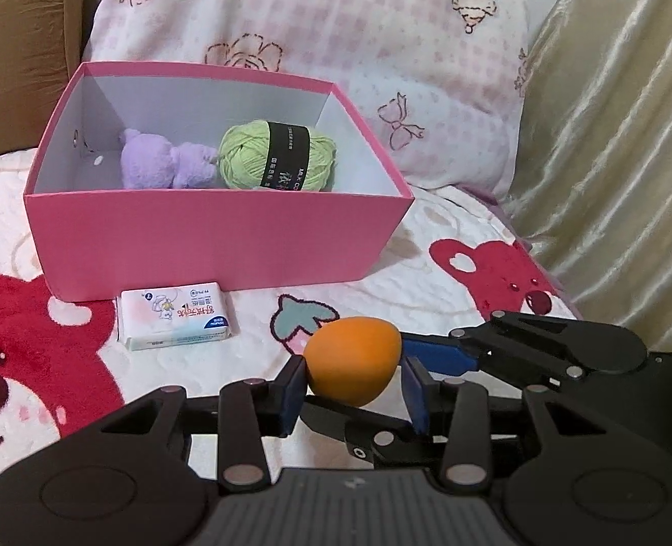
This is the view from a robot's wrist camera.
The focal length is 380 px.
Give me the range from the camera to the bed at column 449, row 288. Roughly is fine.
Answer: Estimated at 0.40 metres.
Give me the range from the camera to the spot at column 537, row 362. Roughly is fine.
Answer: Estimated at 0.14 metres.
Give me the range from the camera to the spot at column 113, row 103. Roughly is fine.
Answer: Estimated at 0.32 metres.
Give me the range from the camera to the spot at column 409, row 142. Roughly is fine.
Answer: Estimated at 0.48 metres.
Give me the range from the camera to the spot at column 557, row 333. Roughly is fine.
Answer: Estimated at 0.17 metres.
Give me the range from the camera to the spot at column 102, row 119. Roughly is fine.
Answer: Estimated at 0.32 metres.
